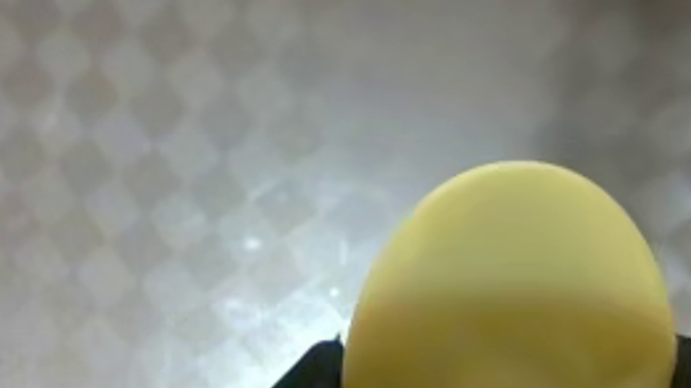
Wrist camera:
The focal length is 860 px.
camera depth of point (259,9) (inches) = 8.4
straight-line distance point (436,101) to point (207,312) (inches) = 3.1
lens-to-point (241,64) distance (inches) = 8.5
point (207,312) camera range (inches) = 9.0
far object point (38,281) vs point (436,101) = point (38,281)
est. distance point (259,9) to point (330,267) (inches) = 2.6
